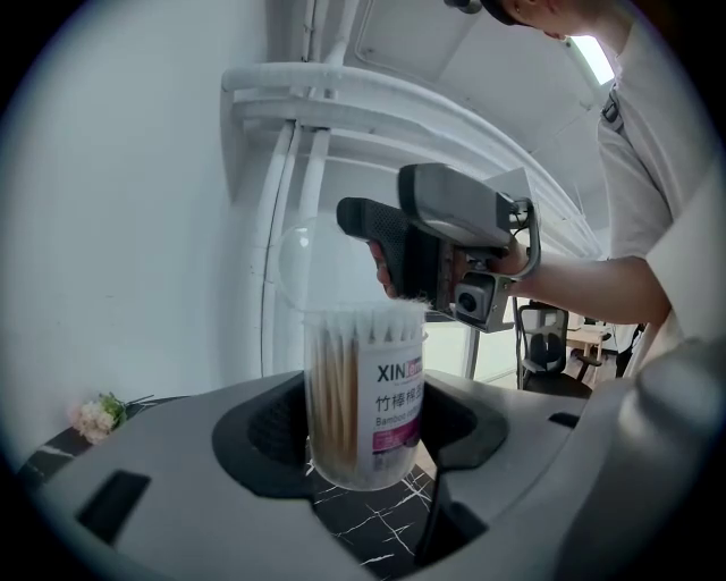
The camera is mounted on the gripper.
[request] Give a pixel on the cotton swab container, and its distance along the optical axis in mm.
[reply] (364, 386), 57 millimeters
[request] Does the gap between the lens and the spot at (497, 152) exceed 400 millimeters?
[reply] yes
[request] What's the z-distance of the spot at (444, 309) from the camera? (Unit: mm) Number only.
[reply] 146
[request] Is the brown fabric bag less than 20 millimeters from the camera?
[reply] no brown fabric bag in view
